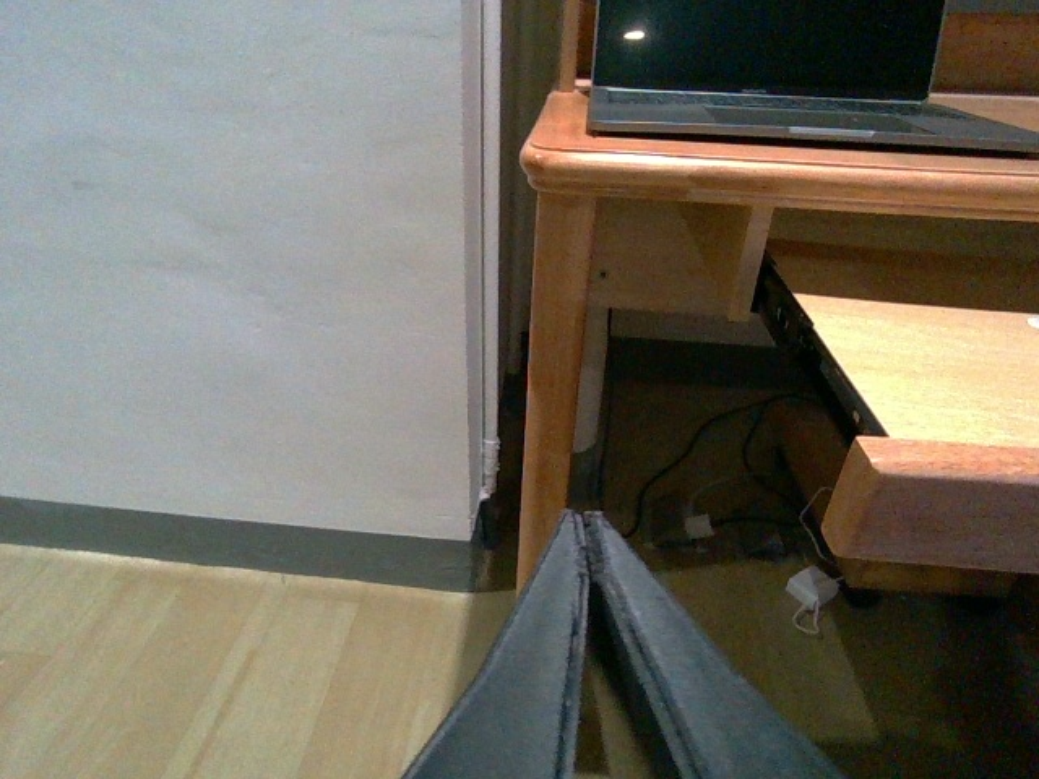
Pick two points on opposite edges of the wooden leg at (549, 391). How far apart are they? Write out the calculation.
Physical size ≈ 3.6 cm
Edges: (528, 390), (577, 394)
Apparent size = √((577 − 528)² + (394 − 390)²) = 49 px
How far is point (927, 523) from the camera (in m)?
0.236
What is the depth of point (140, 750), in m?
0.811
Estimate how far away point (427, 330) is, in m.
0.791
